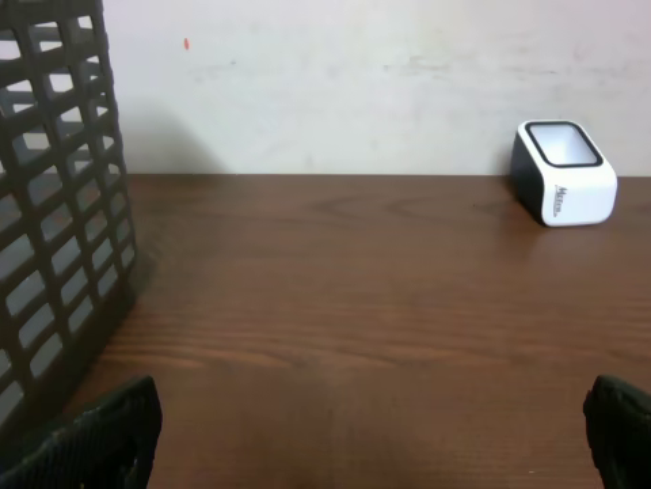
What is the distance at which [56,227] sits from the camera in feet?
0.89

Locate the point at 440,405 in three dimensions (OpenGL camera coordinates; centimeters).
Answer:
(7.5, -10.6, -28.2)

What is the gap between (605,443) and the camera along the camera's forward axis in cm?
8.3

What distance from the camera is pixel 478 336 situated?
0.34m

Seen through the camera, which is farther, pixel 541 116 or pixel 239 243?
pixel 541 116

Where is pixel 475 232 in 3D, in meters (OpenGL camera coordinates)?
(0.163, 0.013, -0.466)

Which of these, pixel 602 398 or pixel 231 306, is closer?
pixel 602 398

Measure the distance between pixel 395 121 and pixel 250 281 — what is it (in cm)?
29.6

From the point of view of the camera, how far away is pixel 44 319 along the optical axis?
10.42 inches

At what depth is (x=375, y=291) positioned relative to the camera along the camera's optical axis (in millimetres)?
387

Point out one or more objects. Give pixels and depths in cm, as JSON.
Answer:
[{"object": "scanner", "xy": [564, 173], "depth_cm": 44.0}]

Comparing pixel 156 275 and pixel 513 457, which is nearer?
pixel 513 457

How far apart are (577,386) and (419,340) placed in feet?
0.37

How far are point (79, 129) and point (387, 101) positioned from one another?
1.210ft

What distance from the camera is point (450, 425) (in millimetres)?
269

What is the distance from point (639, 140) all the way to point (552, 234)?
0.801 ft

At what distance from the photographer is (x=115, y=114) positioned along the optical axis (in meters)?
0.33

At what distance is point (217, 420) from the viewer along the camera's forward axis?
0.934ft
